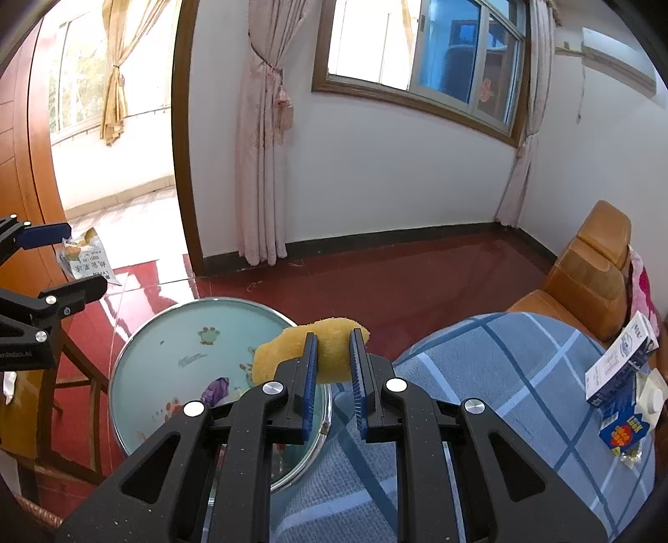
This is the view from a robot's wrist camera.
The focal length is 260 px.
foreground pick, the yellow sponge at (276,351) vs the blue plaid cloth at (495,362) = the yellow sponge
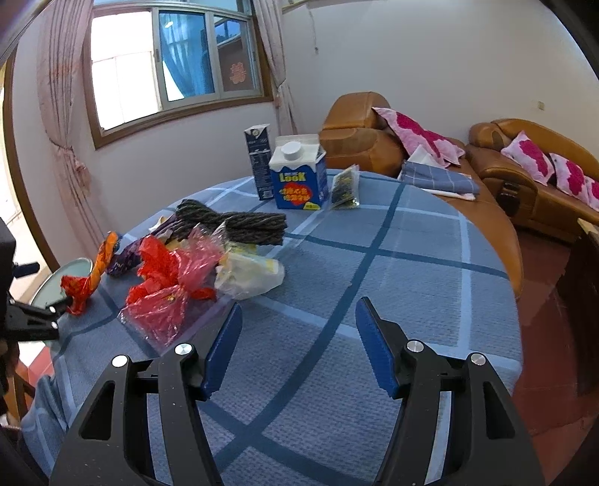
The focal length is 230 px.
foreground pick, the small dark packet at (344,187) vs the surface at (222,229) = the surface at (222,229)
